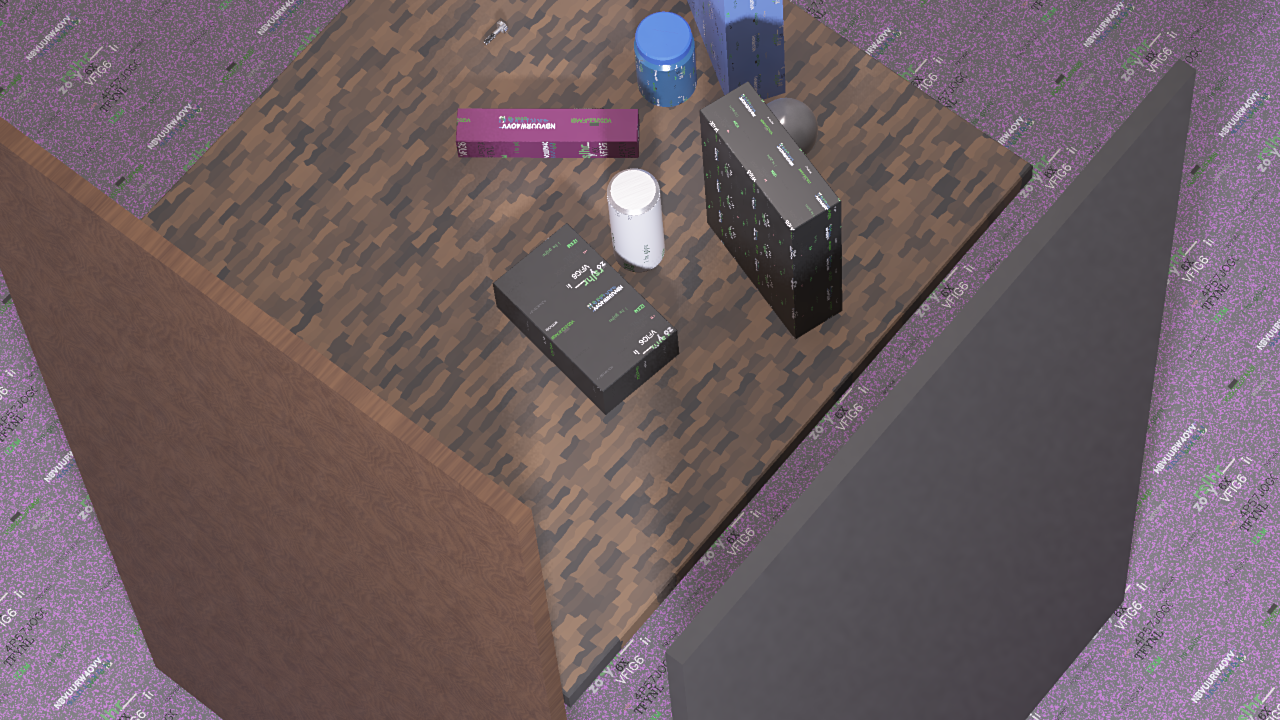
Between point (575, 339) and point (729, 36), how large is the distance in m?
0.345

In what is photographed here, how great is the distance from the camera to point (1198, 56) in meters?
5.649

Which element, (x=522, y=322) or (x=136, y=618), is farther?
(x=136, y=618)

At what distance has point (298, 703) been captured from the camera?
16.290 feet

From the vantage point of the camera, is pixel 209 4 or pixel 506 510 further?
pixel 209 4

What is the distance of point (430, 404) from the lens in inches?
175.15

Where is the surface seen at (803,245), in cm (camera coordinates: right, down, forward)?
(15.9, -11.2, 428.8)

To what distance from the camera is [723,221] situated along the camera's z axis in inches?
175.61

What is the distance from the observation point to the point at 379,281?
14.804 ft

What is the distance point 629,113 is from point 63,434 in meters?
1.232

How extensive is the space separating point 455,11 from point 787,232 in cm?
56.7

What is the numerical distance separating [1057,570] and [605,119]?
2.623 ft

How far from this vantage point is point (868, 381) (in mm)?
5470

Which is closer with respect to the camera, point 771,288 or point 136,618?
point 771,288

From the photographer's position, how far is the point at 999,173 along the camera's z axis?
14.874 feet

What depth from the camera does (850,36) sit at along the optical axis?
568.6 centimetres

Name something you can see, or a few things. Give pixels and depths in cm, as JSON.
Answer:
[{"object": "jar", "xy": [665, 59], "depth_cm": 449.5}]

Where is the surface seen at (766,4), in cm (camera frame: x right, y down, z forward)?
(12.7, -35.6, 441.2)
